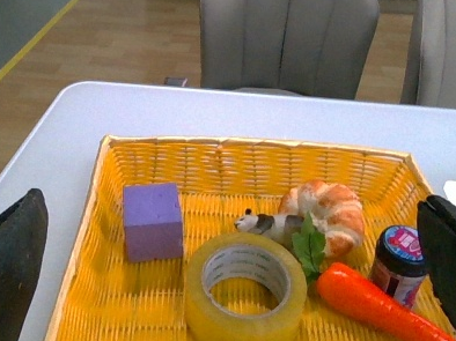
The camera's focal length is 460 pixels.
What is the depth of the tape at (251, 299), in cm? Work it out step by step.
Real size ≈ 10.4 cm
Edges: (185, 299), (304, 299)
Size in the image = 304 − 185 = 119 px
Distance from the camera = focal length × real size / size in the image = 460 × 10.4 / 119 = 40.2 cm
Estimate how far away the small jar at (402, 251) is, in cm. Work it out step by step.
Real size ≈ 6.4 cm
Edges: (393, 296), (408, 227)
Size in the image = √((408 − 393)² + (296 − 227)²) = 71 px
Distance from the camera = focal length × real size / size in the image = 460 × 6.4 / 71 = 41.5 cm
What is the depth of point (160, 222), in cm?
45.8
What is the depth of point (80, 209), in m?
0.581
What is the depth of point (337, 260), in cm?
48.7
